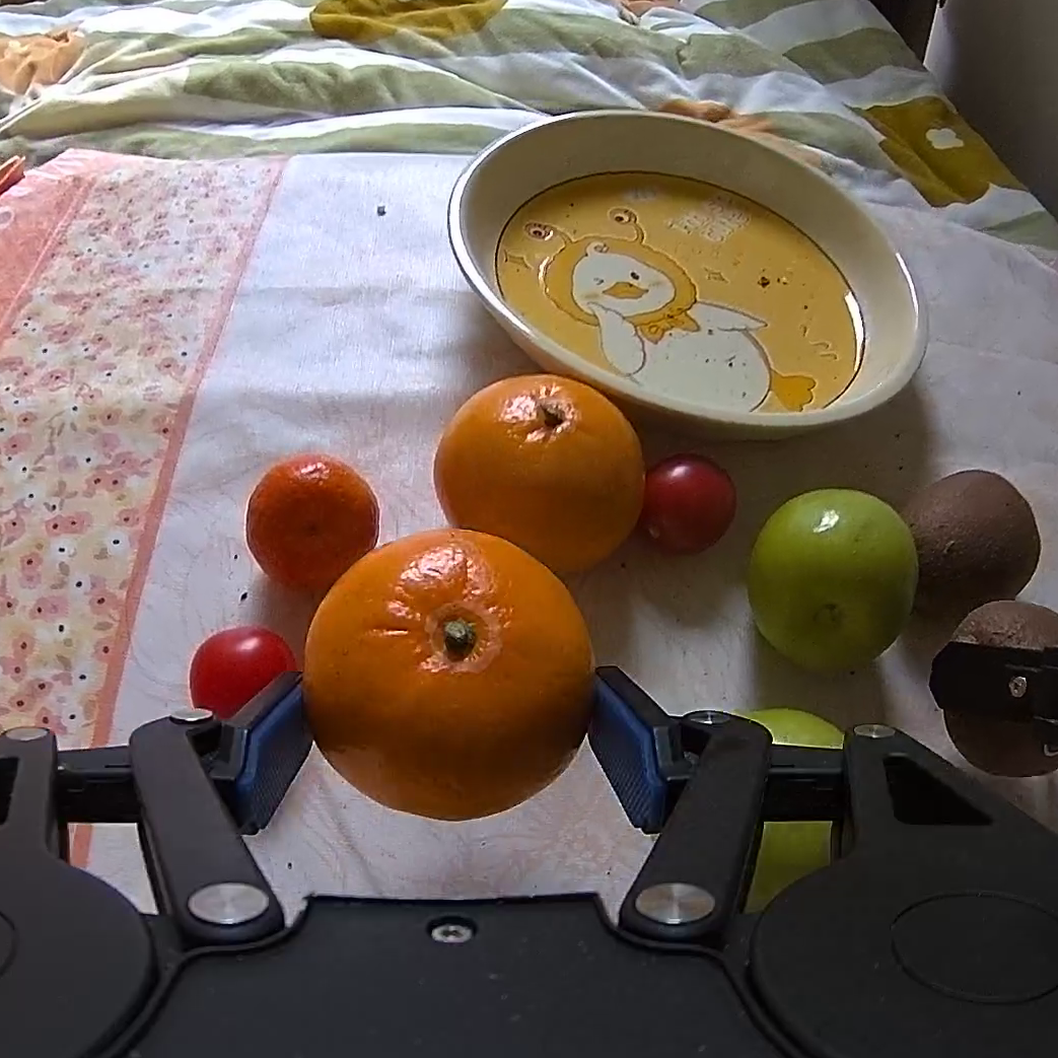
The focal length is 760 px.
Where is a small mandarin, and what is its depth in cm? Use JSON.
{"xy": [312, 521], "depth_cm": 21.0}
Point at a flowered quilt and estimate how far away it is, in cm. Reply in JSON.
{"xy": [262, 45], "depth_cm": 78.1}
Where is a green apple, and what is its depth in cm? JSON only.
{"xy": [835, 579], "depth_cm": 18.5}
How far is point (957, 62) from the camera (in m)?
0.941
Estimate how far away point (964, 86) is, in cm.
94.0
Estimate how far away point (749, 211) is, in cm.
32.4
